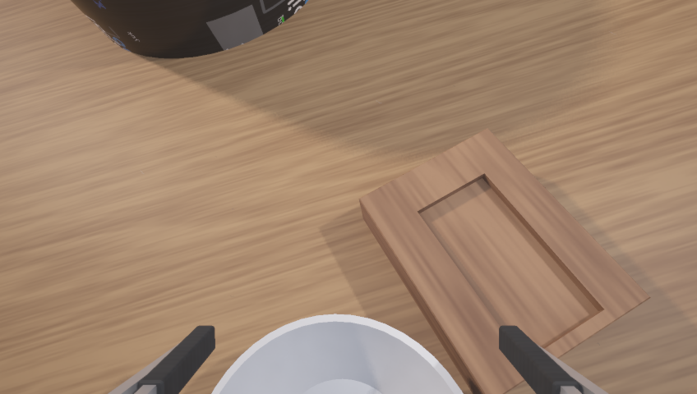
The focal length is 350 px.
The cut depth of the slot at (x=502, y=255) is 0.5 cm.
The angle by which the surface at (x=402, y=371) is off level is 50 degrees.
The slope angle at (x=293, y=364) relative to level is 49 degrees.
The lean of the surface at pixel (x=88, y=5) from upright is 4 degrees.
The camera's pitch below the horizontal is 63 degrees.
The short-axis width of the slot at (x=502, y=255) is 3.8 cm.
